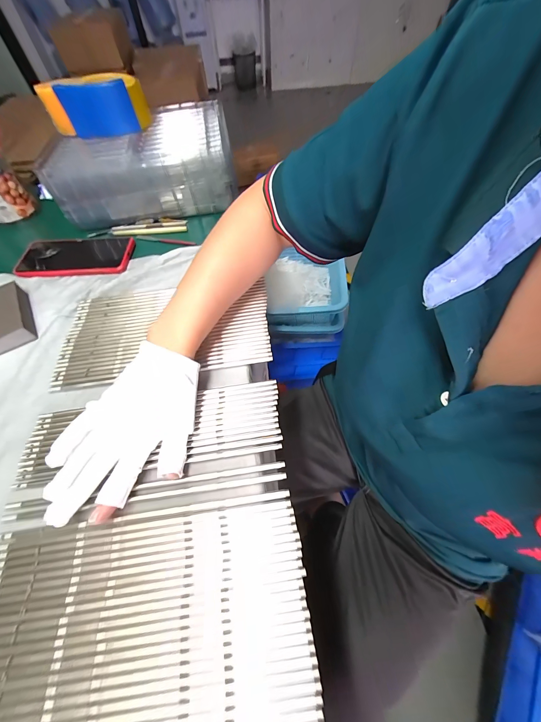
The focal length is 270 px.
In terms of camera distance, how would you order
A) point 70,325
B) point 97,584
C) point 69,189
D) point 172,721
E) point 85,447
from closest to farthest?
1. point 172,721
2. point 97,584
3. point 85,447
4. point 70,325
5. point 69,189

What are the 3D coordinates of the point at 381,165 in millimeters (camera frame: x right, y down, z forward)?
(79, -138, 194)

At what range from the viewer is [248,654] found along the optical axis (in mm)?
191

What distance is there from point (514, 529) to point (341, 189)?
26.5 cm

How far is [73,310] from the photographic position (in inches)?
14.33

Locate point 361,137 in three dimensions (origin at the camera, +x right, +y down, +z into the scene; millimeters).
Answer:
(67, -164, 201)

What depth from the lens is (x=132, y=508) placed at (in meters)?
0.242

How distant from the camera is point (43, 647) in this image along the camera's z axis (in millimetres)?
196

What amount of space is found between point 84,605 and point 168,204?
0.507 m

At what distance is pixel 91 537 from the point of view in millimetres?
231

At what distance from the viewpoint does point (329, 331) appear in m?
0.772

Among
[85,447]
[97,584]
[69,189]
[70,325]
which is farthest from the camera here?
[69,189]

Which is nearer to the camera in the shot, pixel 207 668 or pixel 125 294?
pixel 207 668

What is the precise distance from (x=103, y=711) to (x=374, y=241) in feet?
1.245

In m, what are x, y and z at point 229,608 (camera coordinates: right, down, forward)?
(-0.031, 0.185, 0.204)

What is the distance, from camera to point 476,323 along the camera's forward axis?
16.0 centimetres

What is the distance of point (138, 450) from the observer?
25.4cm

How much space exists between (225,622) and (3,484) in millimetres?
237

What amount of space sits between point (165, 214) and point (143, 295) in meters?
0.184

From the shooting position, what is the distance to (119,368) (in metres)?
0.317

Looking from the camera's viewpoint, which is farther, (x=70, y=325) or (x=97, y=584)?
(x=70, y=325)

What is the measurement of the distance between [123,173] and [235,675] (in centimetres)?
56.4

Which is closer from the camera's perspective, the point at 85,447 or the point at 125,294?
the point at 85,447
